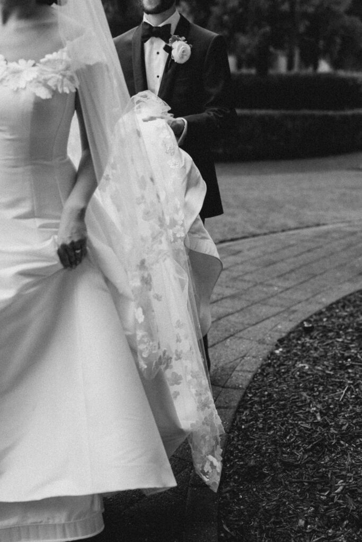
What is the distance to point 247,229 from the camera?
8.35 metres

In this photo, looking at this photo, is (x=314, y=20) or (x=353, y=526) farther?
(x=314, y=20)

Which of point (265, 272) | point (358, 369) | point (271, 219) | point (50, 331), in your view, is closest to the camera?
point (50, 331)

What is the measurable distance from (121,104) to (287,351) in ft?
8.13

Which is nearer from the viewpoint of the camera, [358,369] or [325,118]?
[358,369]

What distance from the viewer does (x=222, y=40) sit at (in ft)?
11.8

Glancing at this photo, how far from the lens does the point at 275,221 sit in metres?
8.95

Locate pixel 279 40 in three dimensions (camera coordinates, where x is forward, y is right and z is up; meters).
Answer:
(18.83, 2.51, 5.88)

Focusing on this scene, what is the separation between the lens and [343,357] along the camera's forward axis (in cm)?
449

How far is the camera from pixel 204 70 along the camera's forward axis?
3.57m

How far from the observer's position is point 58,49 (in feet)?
8.08

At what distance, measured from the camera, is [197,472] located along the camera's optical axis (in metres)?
2.78

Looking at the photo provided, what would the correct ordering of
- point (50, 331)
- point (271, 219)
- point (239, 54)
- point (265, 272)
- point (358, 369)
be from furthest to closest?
point (239, 54), point (271, 219), point (265, 272), point (358, 369), point (50, 331)

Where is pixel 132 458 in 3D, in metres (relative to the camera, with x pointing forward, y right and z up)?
(2.28, -0.15, -0.58)

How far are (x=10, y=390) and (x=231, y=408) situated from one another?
1.61 metres

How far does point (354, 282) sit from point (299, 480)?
3.35 metres

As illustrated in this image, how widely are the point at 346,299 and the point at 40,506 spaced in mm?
3769

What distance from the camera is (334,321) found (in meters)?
5.18

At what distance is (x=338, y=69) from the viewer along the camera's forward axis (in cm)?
2562

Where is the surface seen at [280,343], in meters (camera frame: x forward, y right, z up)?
(4.77, 0.64, -0.47)

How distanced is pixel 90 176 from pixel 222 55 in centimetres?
133

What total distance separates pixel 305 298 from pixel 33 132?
12.1 feet

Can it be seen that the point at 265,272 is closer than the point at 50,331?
No
